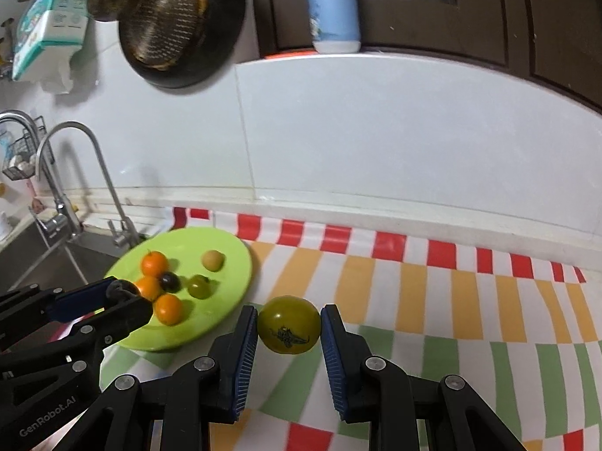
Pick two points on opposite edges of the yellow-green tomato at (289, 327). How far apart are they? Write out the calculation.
Actual size ≈ 2.6 cm
Opposite edges: (289, 295), (289, 353)
Size in the image = 353 - 295 = 58 px
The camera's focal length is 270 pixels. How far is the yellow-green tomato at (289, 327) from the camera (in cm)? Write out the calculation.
Distance = focal length × actual size / size in the image = 270 × 2.6 / 58 = 12.1 cm
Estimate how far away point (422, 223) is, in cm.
32.6
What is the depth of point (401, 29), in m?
0.25
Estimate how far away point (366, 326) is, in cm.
25.7
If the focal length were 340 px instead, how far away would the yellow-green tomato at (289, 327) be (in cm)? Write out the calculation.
Distance = focal length × actual size / size in the image = 340 × 2.6 / 58 = 15.2 cm
